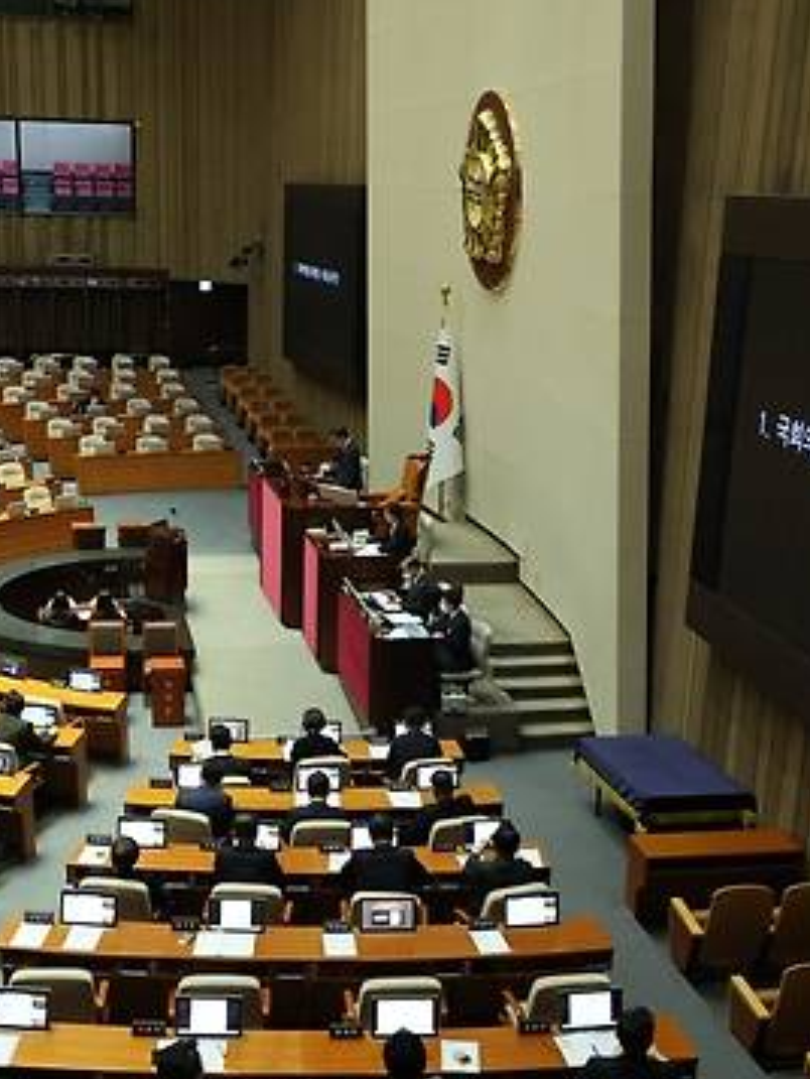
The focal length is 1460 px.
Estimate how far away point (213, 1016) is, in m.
7.293
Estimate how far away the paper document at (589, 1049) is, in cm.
719.5
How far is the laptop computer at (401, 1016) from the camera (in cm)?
740.6
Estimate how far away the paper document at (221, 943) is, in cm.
828.9
